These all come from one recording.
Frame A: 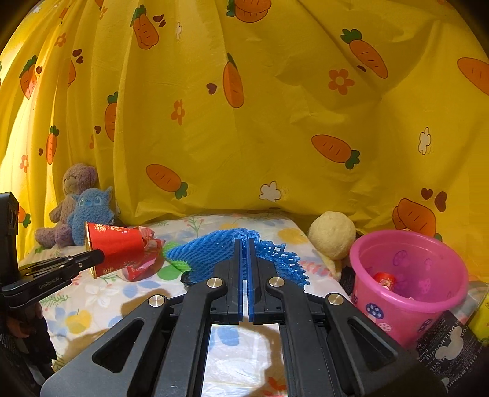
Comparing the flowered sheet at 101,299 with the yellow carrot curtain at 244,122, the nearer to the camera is the flowered sheet.
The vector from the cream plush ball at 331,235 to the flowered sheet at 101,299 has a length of 56.1 cm.
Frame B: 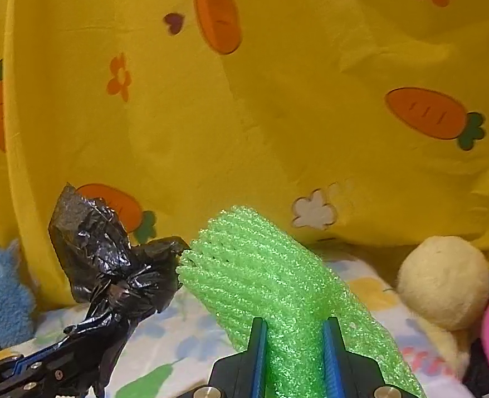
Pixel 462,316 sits 37.1 cm from the camera.
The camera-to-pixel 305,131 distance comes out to 46.5 cm.
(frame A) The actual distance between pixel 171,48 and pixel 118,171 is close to 44.5 cm.
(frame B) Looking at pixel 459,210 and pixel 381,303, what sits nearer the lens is pixel 381,303.
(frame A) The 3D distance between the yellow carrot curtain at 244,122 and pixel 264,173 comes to 14.5 cm.
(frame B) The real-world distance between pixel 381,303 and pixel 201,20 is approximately 42.1 cm.
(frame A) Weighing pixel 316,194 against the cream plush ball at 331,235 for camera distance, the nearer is the cream plush ball at 331,235.
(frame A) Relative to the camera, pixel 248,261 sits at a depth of 9.9 cm.
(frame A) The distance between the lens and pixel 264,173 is 49.9 cm.
